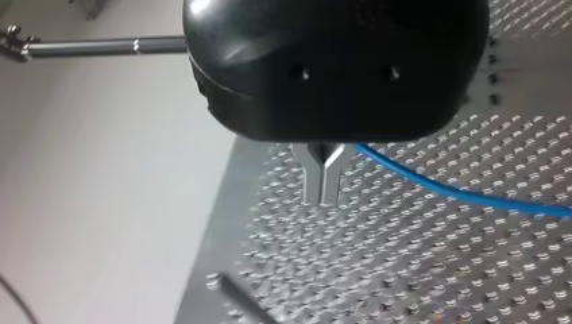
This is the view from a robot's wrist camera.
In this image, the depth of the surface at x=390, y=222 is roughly 0.389 metres.
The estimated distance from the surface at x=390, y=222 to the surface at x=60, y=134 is 0.501 metres.
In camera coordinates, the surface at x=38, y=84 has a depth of 0.692 metres.
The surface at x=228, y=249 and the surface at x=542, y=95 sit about 0.359 metres from each other.
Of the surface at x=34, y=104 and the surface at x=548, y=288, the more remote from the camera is the surface at x=34, y=104.
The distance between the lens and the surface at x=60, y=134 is 0.611 metres.
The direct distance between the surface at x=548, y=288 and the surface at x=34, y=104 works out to 0.734 metres.
